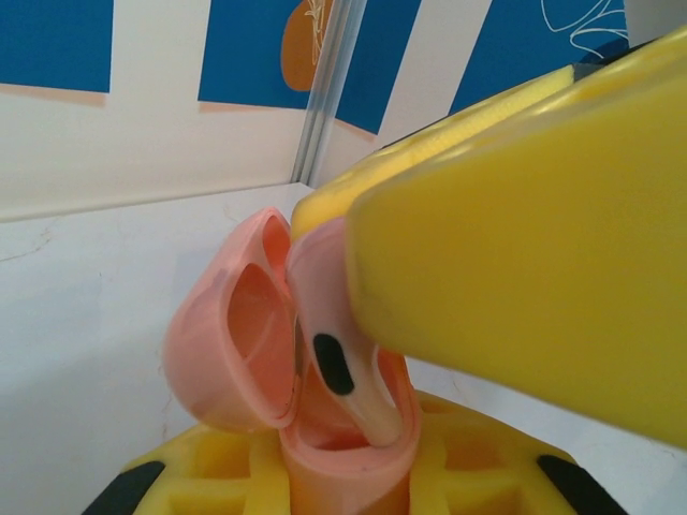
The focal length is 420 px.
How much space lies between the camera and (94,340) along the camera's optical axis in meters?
0.32

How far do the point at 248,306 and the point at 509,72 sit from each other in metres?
0.68

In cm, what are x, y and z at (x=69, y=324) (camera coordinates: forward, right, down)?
(32.7, -21.5, 5.3)

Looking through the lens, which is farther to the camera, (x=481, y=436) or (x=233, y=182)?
(x=233, y=182)

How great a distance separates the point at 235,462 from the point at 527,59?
69.7 cm

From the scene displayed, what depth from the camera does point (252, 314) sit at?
71mm

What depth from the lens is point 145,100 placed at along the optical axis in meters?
0.52

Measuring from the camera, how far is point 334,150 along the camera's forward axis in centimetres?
81.8

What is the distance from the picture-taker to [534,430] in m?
0.37

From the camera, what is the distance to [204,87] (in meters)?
0.58

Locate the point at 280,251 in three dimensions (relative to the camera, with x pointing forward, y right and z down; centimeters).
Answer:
(9.2, -1.4, -0.1)

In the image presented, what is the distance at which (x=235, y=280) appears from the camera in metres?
0.07

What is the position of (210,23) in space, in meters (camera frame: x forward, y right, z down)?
(0.544, -0.173, -0.304)

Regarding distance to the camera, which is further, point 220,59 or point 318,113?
point 318,113

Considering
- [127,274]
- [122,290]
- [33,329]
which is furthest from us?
[127,274]

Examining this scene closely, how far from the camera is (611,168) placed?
0.100 feet

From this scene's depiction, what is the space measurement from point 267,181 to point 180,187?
196 millimetres

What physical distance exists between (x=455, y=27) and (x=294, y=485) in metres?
0.74

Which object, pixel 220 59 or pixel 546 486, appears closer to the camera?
pixel 546 486

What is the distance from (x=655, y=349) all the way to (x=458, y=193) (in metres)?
0.02

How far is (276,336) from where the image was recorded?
0.07m

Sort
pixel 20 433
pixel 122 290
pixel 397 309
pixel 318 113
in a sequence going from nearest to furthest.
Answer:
pixel 397 309
pixel 20 433
pixel 122 290
pixel 318 113

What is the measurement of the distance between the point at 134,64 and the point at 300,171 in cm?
38.8
